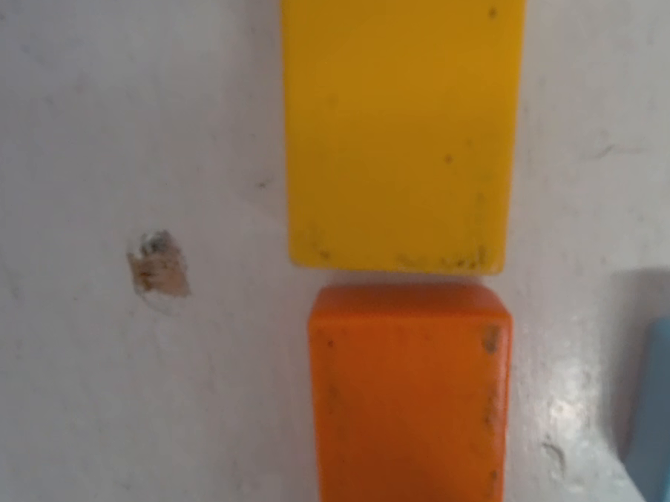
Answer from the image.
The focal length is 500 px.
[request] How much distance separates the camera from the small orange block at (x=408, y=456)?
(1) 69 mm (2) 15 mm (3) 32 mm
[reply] 1
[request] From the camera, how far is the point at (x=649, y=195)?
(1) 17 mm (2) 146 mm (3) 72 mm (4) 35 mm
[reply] 3
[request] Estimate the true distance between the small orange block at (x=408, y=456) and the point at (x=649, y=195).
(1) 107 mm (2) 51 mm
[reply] 2
